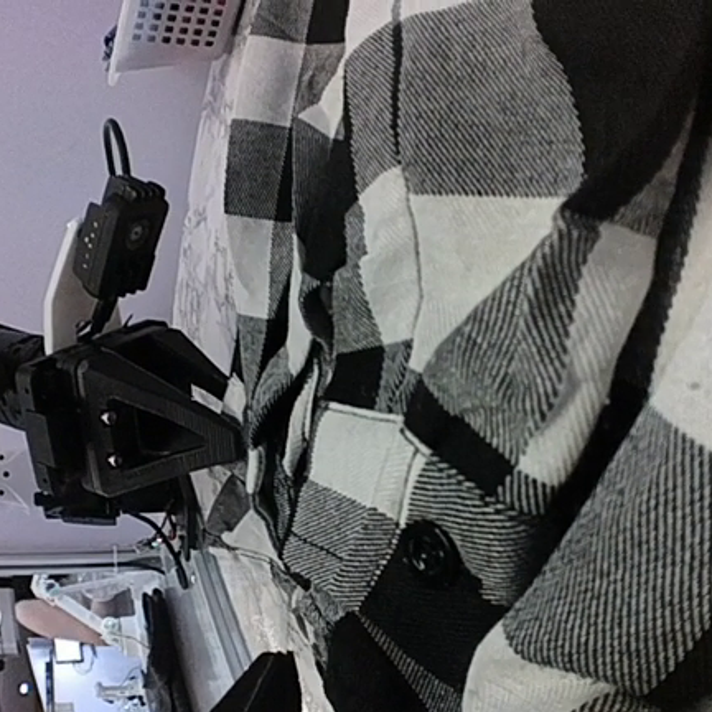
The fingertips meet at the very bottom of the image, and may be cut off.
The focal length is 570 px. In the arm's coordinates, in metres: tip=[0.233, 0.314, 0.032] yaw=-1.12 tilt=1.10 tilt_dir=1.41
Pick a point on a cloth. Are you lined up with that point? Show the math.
Cloth: at (572, 256)
Spot straight below the gripper: (452, 671)
Error right in the picture ≈ 0.032 m
Error up in the picture ≈ 0.068 m
Picture right, in the arm's axes = (cos(yaw), sin(yaw)) = (cos(-1.12), sin(-1.12)) = (0.436, -0.900)
Picture up, in the arm's axes = (-sin(yaw), cos(yaw)) = (0.900, 0.436)
Move = error right · picture right + error up · picture up = 0.032 · (0.436, -0.900) + 0.068 · (0.900, 0.436) = (0.075, 0.001) m
Target = tip + move = (0.233, 0.314) + (0.075, 0.001) = (0.308, 0.315) m
Distance to move = √(0.075² + 0.001²) = 0.075 m
Lined up (within 0.02 m)? 0.075 ≥ 0.02, so no
